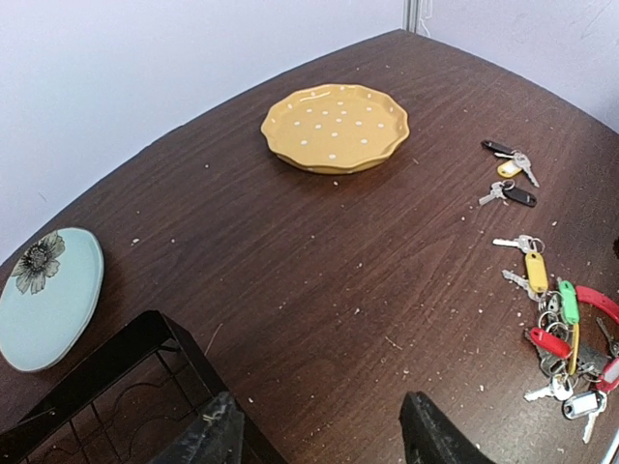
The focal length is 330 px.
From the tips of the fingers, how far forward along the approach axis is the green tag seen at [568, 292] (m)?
0.158 m

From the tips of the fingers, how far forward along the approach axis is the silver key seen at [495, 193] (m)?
0.282 m

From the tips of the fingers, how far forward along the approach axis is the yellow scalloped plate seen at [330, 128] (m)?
0.387 m

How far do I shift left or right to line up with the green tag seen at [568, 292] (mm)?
Right by 251 mm

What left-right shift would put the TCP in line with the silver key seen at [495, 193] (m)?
Right by 0.207 m

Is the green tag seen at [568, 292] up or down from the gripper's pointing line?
Down

